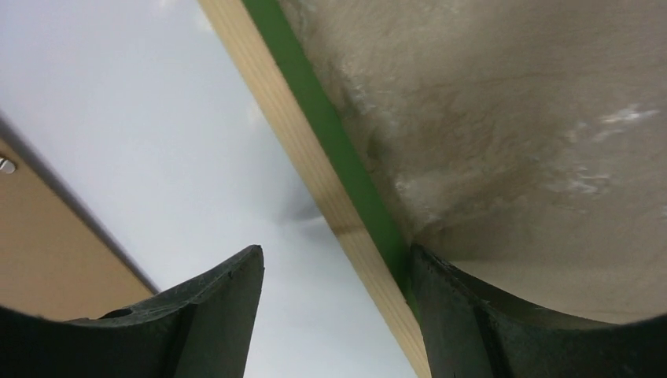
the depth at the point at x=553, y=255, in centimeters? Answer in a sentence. The camera is separated from the point at x=553, y=255 by 12.8 cm.
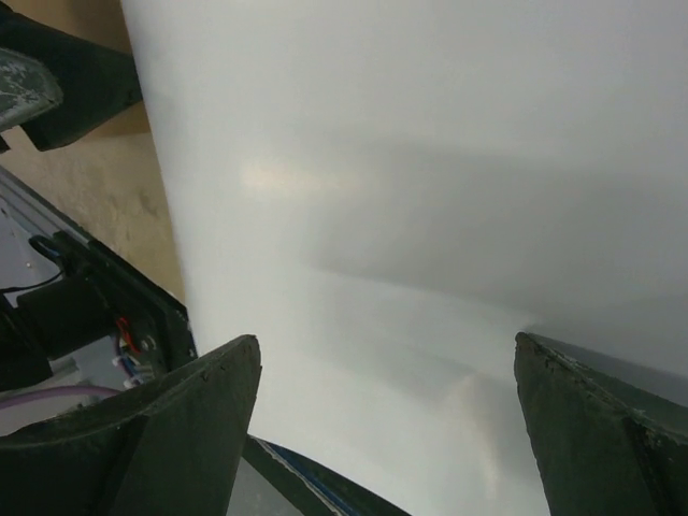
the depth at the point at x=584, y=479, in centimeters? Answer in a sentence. The camera is separated from the point at x=584, y=479 by 9.0 cm.
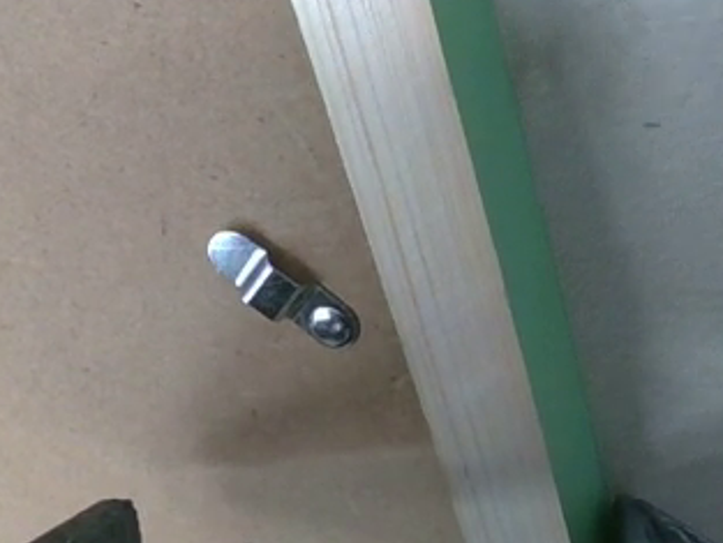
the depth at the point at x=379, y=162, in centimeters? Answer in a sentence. The camera is separated from the point at x=379, y=162 by 11.6 cm.
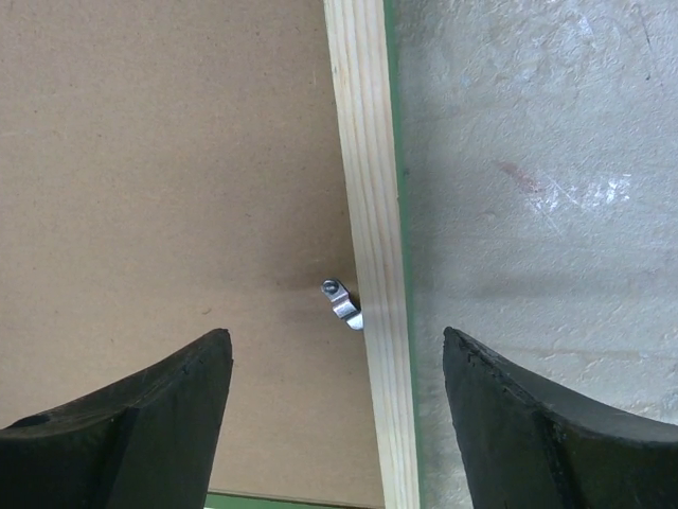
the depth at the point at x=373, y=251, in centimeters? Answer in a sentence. The camera is separated from the point at x=373, y=251 by 14.8 cm.
